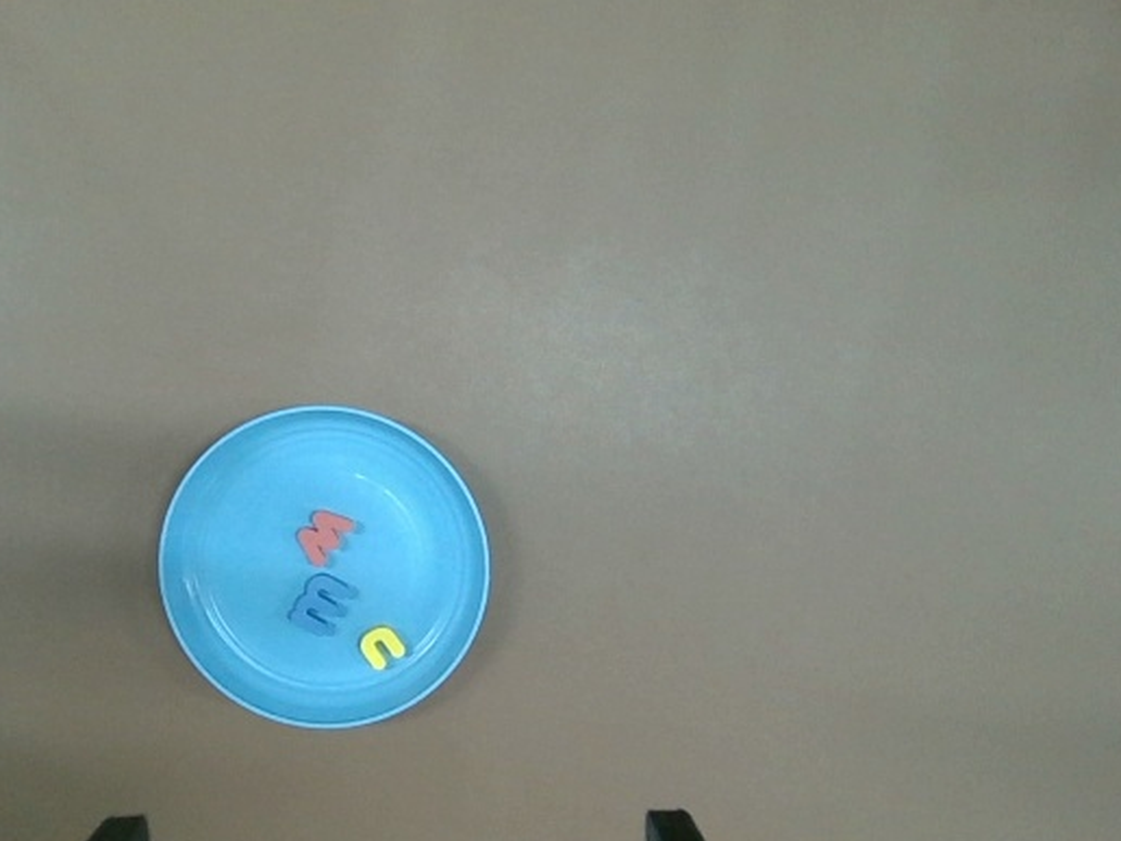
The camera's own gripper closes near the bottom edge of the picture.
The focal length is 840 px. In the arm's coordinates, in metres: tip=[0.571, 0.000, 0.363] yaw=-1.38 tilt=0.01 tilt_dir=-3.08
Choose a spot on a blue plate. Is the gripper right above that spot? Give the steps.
Blue plate: pixel (324, 563)
Where the gripper would land: (434, 540)
Gap right in the image ≈ -0.068 m
Gap up in the image ≈ -0.013 m
Image right, in the arm's axes = (cos(yaw), sin(yaw)) = (cos(-1.38), sin(-1.38)) = (0.190, -0.982)
Image up, in the arm's axes = (-sin(yaw), cos(yaw)) = (0.982, 0.190)
Move = gap right * image right + gap up * image up = -0.068 * (0.190, -0.982) + (-0.013) * (0.982, 0.190) = (-0.026, 0.064) m
New position = tip + move = (0.571, 0.000) + (-0.026, 0.064) = (0.545, 0.064) m
Length of the move = sqrt((-0.026)^2 + 0.064^2) = 0.069 m
Lined up (within 0.02 m)? 0.069 >= 0.02, so no
